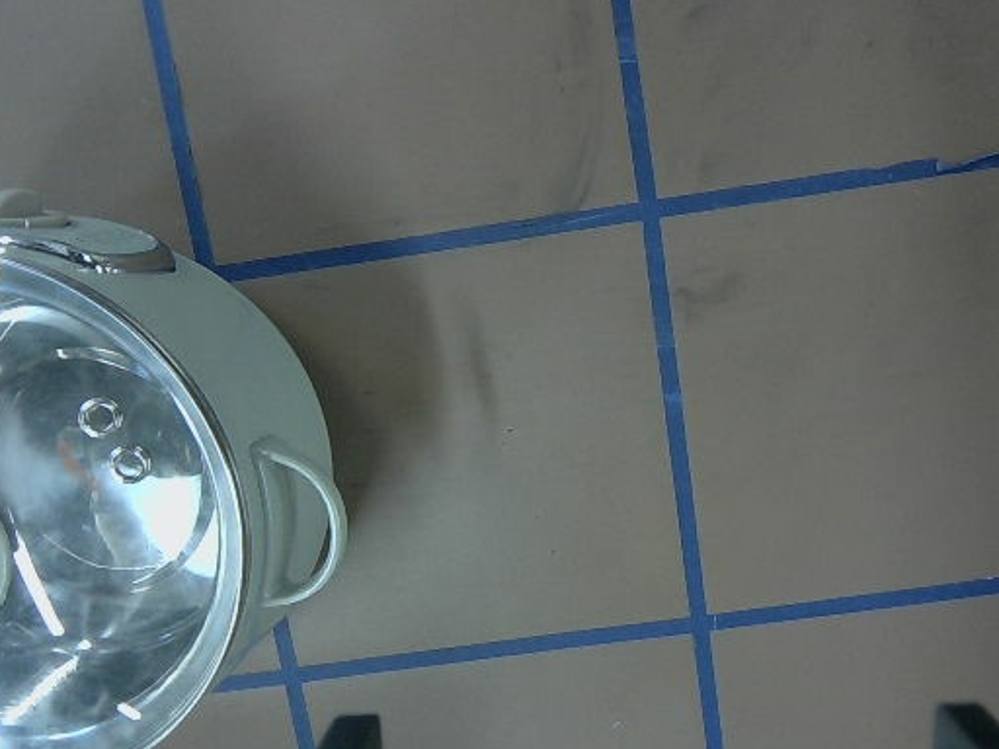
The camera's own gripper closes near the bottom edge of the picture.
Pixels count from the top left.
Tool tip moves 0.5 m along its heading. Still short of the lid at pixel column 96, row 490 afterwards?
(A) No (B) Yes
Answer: A
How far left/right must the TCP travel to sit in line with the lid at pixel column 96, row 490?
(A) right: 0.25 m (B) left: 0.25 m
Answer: B
